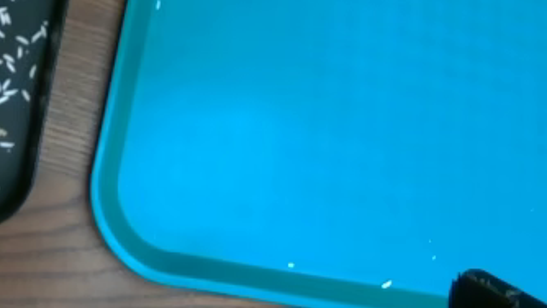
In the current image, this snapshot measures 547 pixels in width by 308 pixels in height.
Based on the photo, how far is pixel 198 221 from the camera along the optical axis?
0.282 meters

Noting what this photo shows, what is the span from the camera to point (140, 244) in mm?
265

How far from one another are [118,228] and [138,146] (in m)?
0.043

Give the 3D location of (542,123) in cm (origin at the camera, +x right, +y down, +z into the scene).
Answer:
(17.6, -2.1, 37.8)

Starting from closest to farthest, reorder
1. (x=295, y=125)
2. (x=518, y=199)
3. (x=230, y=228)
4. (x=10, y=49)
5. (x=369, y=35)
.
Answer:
(x=10, y=49)
(x=230, y=228)
(x=295, y=125)
(x=369, y=35)
(x=518, y=199)

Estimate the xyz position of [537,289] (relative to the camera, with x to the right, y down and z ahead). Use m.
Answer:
(0.159, 0.081, 0.359)

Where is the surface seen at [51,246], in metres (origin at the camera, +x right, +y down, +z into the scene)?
(-0.109, 0.046, 0.254)

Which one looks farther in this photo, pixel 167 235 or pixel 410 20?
pixel 410 20

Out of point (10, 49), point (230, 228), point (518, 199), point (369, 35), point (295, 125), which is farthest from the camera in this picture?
point (518, 199)

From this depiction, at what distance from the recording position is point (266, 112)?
11.95 inches

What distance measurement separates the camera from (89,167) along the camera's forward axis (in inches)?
10.43

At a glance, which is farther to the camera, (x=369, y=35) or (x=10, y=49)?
(x=369, y=35)

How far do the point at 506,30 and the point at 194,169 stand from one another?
9.39 inches

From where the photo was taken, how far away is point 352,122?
32.4cm

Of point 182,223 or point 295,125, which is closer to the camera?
point 182,223

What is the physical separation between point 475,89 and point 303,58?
0.121 metres

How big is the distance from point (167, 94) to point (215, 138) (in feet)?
0.116

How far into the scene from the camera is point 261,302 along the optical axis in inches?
11.50

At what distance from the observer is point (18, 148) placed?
24.9cm

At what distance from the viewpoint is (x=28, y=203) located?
0.827 feet

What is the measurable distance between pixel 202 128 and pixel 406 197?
0.427 feet

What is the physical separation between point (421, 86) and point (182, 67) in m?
0.153

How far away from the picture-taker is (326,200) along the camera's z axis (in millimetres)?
311
